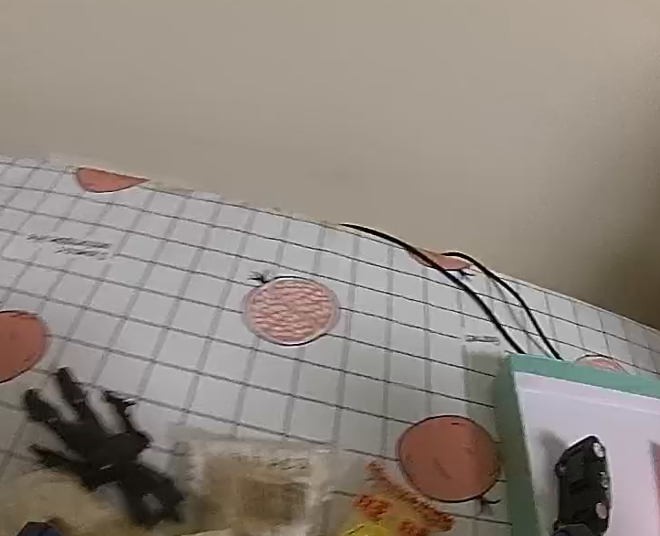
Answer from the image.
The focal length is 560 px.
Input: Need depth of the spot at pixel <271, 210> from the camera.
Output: 46.6 cm
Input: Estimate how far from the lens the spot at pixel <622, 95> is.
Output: 43.5 cm
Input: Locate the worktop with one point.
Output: <142, 307>
